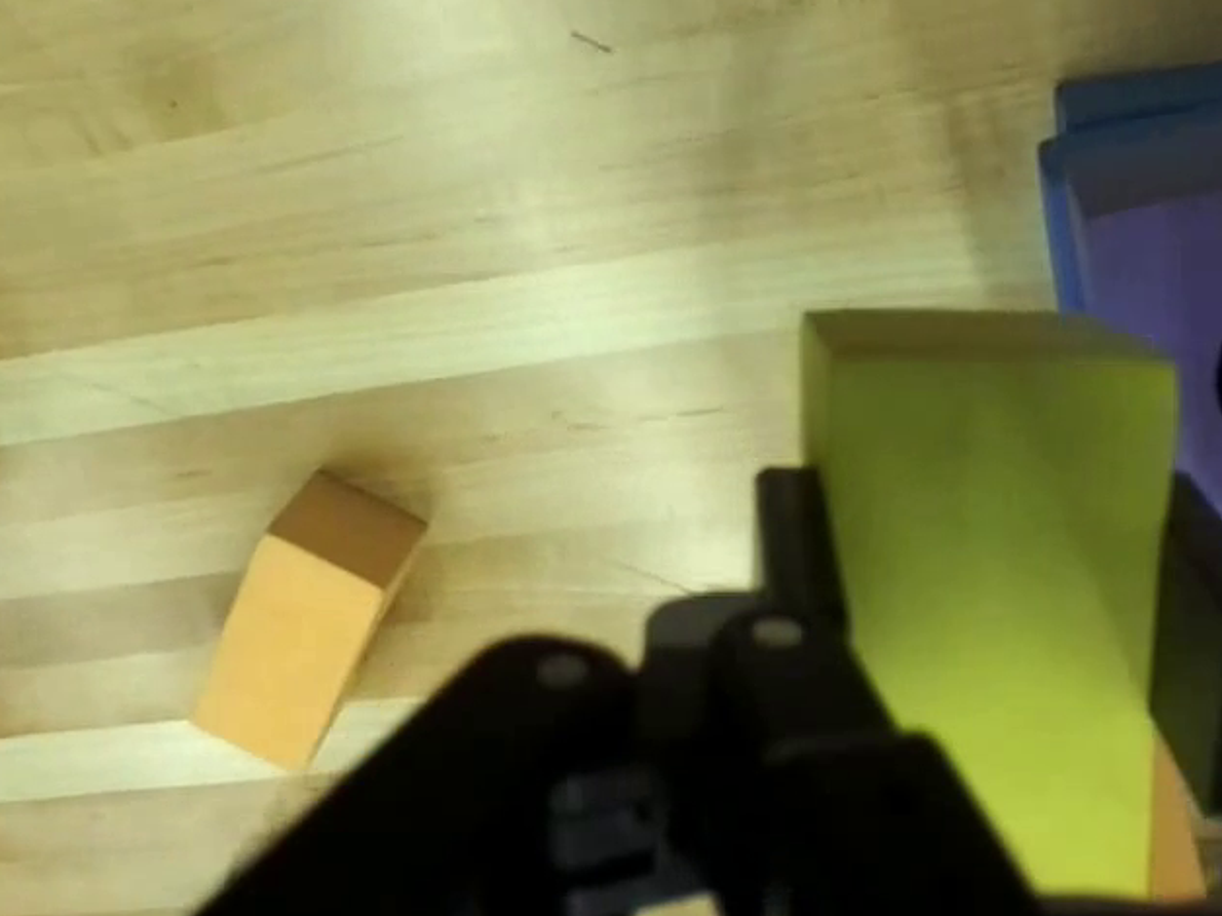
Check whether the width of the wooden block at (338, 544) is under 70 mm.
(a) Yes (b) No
a
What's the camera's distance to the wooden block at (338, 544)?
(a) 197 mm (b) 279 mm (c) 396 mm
c
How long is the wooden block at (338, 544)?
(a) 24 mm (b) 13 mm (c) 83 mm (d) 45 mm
c
